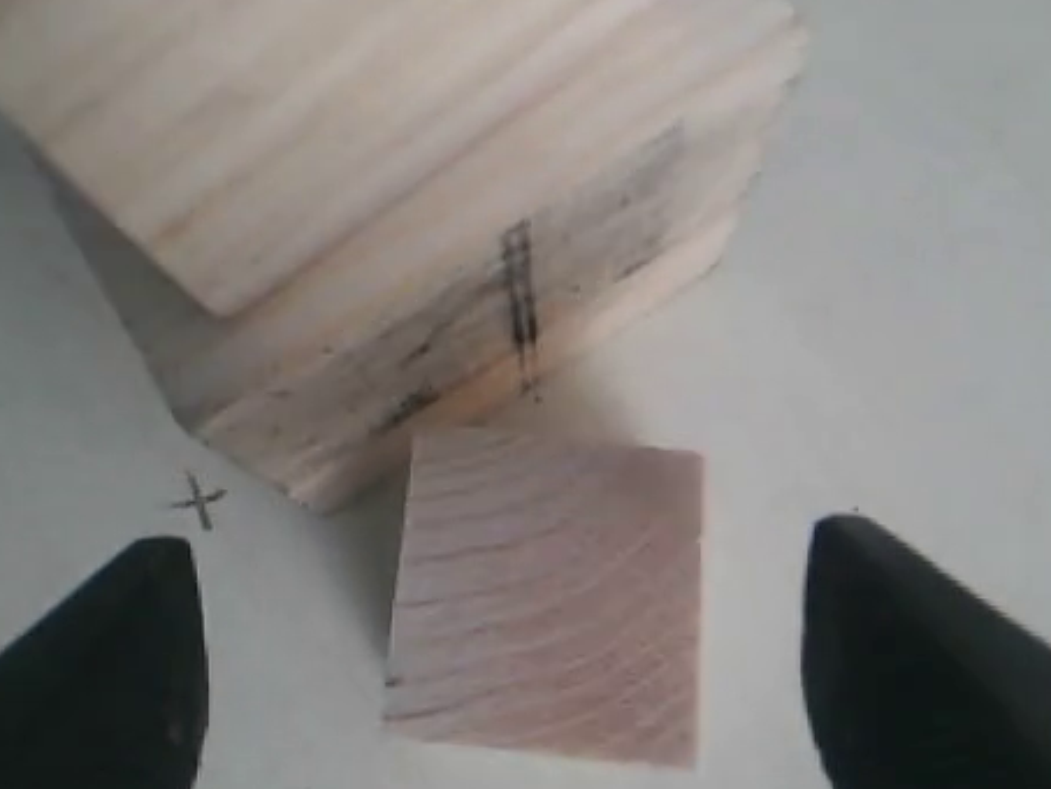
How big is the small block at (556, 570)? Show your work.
Actual size ≈ 3.7 cm
Edge pixels: (537, 747), (571, 445)
Apparent size = √((571 − 537)² + (747 − 445)²) = 304 px
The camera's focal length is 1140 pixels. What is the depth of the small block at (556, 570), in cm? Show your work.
Distance = focal length × actual size ÷ apparent size = 1140 × 3.7 ÷ 304 = 13.9 cm
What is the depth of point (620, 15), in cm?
11.3
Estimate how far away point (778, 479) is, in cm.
18.5
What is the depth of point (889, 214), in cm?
19.8
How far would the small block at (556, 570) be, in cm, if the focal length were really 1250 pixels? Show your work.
Distance = focal length × actual size ÷ apparent size = 1250 × 3.7 ÷ 304 = 15.2 cm
